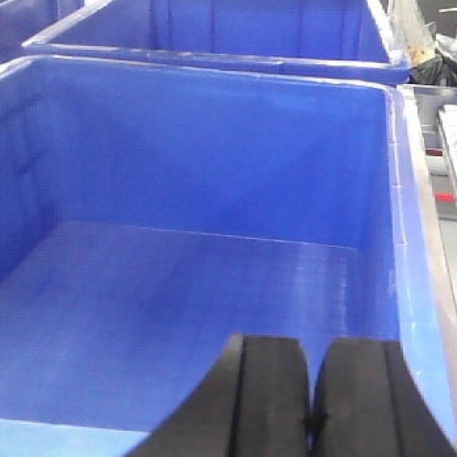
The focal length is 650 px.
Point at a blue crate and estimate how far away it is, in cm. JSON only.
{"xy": [309, 32], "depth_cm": 101.4}
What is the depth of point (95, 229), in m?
0.621
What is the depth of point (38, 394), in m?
0.435
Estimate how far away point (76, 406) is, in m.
0.429
